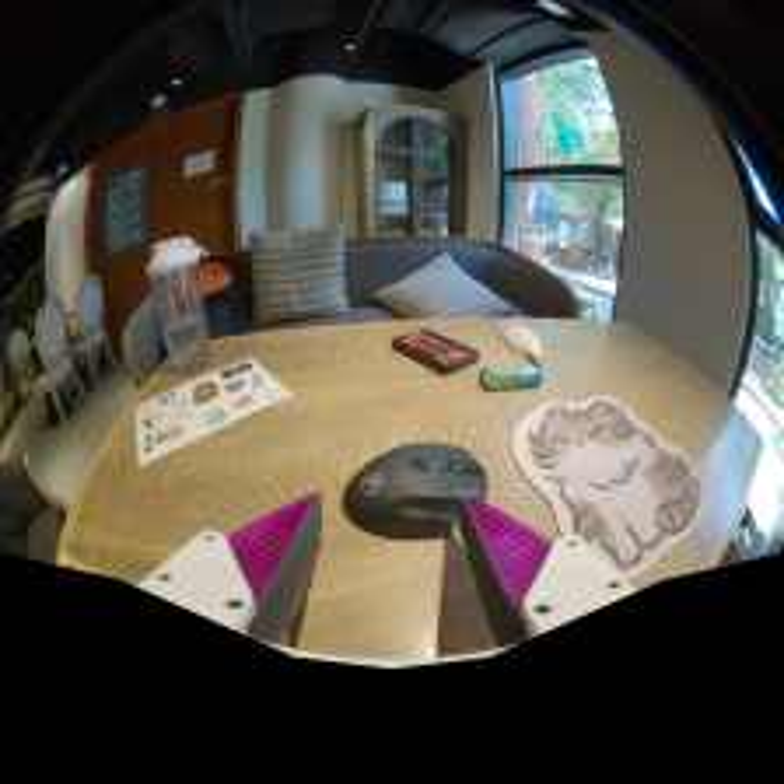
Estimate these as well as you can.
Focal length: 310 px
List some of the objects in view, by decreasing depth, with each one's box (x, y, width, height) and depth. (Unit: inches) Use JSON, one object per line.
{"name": "wooden glass cabinet", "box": [354, 105, 112, 129], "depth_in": 74.6}
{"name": "striped pillow", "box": [371, 252, 143, 66], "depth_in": 49.9}
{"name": "striped pillow", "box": [248, 224, 102, 98], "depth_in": 48.2}
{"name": "orange round stool", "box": [200, 259, 48, 81], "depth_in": 40.7}
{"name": "white chair", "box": [119, 298, 49, 90], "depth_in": 34.2}
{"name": "black red rectangular box", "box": [392, 329, 88, 45], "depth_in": 18.1}
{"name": "green battery", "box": [480, 368, 62, 24], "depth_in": 15.1}
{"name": "white sticker sheet", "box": [136, 357, 154, 109], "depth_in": 13.8}
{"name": "clear plastic bottle", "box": [147, 238, 63, 136], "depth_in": 13.3}
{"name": "cat-shaped mat", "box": [514, 396, 190, 182], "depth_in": 9.4}
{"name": "black computer mouse", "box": [343, 444, 143, 95], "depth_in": 8.2}

